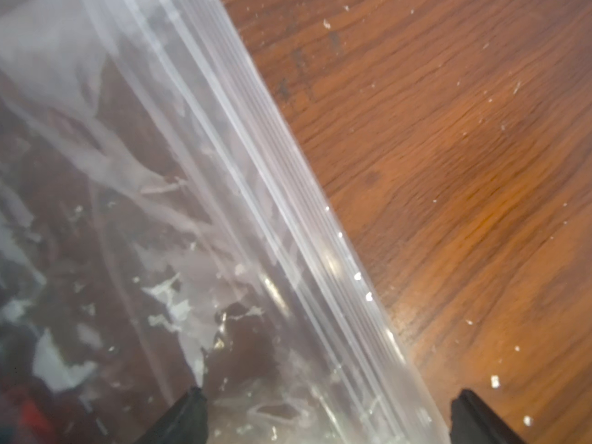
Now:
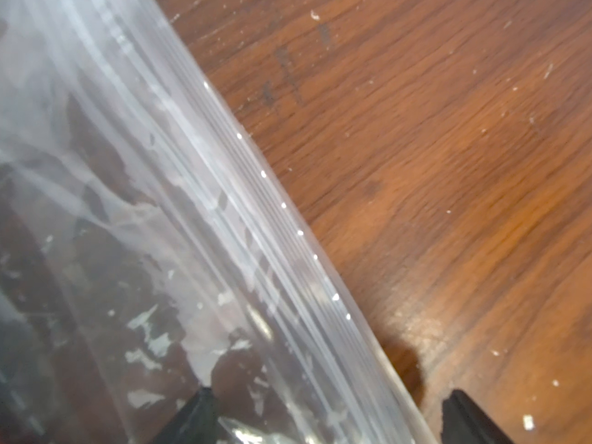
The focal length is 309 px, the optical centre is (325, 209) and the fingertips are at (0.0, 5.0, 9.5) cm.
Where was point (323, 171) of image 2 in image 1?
[330, 160]
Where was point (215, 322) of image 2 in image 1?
[233, 290]
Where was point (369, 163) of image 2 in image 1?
[369, 156]
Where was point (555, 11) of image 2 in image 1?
[523, 38]
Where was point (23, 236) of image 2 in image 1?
[53, 206]
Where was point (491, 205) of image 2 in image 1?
[469, 197]
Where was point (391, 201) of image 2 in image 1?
[387, 190]
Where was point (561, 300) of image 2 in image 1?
[522, 279]
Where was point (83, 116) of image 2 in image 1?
[120, 81]
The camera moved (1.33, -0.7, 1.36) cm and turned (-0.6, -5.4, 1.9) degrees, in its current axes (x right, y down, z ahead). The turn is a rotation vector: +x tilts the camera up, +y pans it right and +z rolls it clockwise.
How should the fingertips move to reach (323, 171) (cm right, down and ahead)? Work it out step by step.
In image 1: (330, 160)
Lens distortion: small
With the camera's turn undone = (330, 160) rotated by (0.6, 5.4, -1.9) degrees = (358, 156)
Parallax in x = 358 - 323 = 35 px
Pixels from centre = 358 - 325 = 33 px
Depth = (focal length * move right - pixels from centre * move ahead) / parallax = (309 * 1.33 - 33 * 1.36) / 35 = (410.97 - 44.88) / 35 = 366.09 / 35 = 10.5 cm
Right of the camera = (x - centre x) * depth / focal length = (323 - 325) * 10.5 / 309 = -0.1 cm
Down from the camera = (y - centre y) * depth / focal length = (171 - 209) * 10.5 / 309 = -1.3 cm
Offset = (right, down, depth) - fingertips = (-0.1, -1.3, 10.5) - (0.0, 5.0, 9.5) = (-0.1, -6.3, 1.0) cm
Would the fingertips close on that exact spot? no
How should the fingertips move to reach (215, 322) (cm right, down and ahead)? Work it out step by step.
In image 1: (233, 290)
Lens distortion: small
With the camera's turn undone = (233, 290) rotated by (0.6, 5.4, -1.9) degrees = (267, 287)
Parallax in x = 267 - 215 = 52 px
Pixels from centre = 267 - 325 = -58 px
Depth = (focal length * move right - pixels from centre * move ahead) / parallax = (309 * 1.33 - (-58) * 1.36) / 52 = (410.97 - (-78.88)) / 52 = 489.85 / 52 = 9.4 cm
Right of the camera: about -3.4 cm
Down from the camera: about 3.2 cm
Offset = (right, down, depth) - fingertips = (-3.4, 3.2, 9.4) - (0.0, 5.0, 9.5) = (-3.4, -1.8, -0.1) cm
Would the fingertips close on that exact spot? maybe
